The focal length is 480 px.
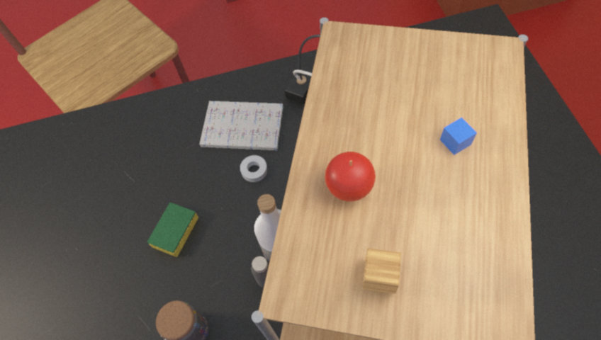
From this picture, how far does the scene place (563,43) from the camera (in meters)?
2.13

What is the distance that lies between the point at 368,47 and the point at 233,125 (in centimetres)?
58.3

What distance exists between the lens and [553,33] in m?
2.16

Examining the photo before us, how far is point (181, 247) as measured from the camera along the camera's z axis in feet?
3.64

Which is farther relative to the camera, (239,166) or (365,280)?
(239,166)

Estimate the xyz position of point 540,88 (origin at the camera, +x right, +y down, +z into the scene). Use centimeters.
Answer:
(63.3, -21.6, 126.1)

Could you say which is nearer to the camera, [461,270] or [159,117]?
[461,270]

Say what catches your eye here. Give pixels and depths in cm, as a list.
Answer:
- jar (181, 322): 91.3 cm
- book (242, 125): 125.2 cm
- bottle (260, 270): 96.2 cm
- sponge (173, 229): 110.2 cm

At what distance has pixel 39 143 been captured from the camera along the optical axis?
4.215ft

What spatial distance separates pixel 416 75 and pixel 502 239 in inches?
10.74

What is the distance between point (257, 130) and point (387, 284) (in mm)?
772

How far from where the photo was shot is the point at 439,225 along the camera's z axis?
1.975 ft

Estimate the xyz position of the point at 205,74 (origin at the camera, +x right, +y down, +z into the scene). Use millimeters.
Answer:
(-433, -436, 2185)

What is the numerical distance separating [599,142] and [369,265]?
174.6 cm

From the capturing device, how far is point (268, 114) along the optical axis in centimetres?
126.4

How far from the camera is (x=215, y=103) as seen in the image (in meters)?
1.29

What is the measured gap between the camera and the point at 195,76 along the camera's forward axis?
218.5cm

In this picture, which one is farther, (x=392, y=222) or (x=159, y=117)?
(x=159, y=117)
